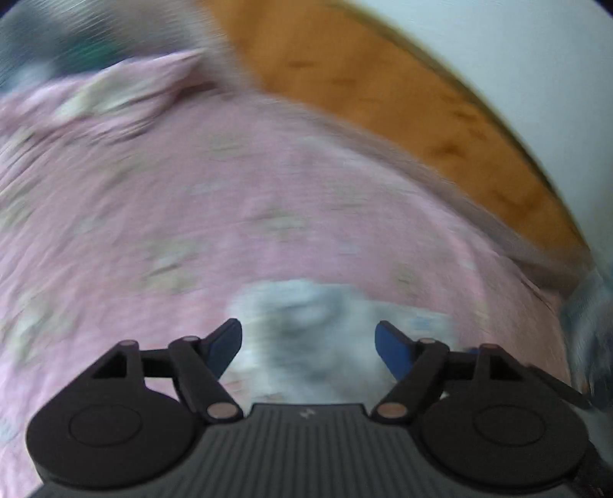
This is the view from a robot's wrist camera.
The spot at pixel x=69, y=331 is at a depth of 5.8 in.
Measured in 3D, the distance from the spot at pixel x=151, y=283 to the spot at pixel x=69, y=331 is 3.1 in.
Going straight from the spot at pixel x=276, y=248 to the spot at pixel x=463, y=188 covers 17.7 in.
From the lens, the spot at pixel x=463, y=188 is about 20.5 in away.
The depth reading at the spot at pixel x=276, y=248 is 10.9 in.
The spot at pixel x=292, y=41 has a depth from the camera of 13.4 in.
